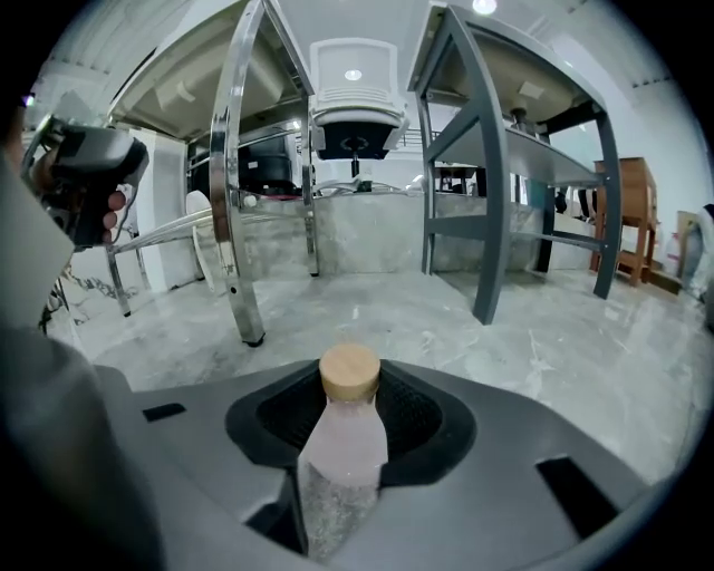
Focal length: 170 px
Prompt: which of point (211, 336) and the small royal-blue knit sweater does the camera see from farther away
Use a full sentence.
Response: This photo doesn't show any small royal-blue knit sweater.

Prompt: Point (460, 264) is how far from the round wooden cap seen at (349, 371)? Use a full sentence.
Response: Measured point to point, the round wooden cap seen at (349, 371) and point (460, 264) are 28 inches apart.

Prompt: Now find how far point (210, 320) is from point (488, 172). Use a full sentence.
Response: Between point (488, 172) and point (210, 320), the distance is 27 inches.

